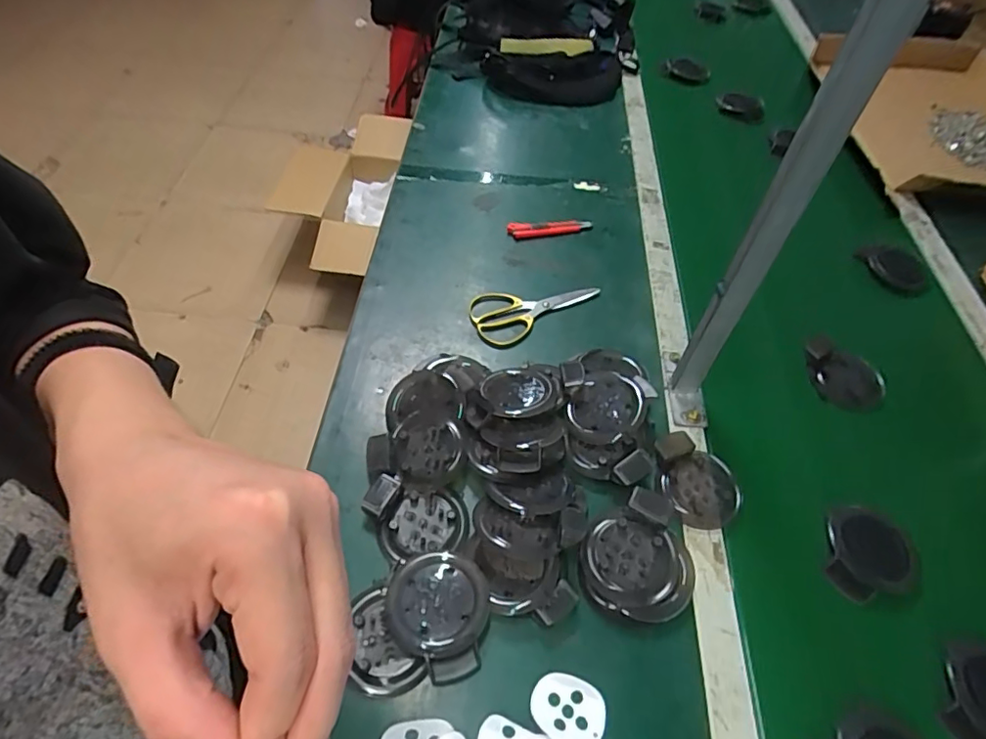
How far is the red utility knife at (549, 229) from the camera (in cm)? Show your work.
Edge pixels: (506, 231), (591, 228)
Physical size parallel to the image plane ≈ 13.2 cm
Size in the image = √((591 − 506)² + (231 − 228)²) = 85 px
Focal length ≈ 560 px
Depth = focal length × physical size / size in the image = 560 × 13.2 / 85 = 87.0 cm
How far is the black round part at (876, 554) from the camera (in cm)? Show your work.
Edge pixels: (861, 507), (861, 603)
Physical size parallel to the image plane ≈ 9.8 cm
Size in the image = 603 − 507 = 96 px
Depth = focal length × physical size / size in the image = 560 × 9.8 / 96 = 57.2 cm
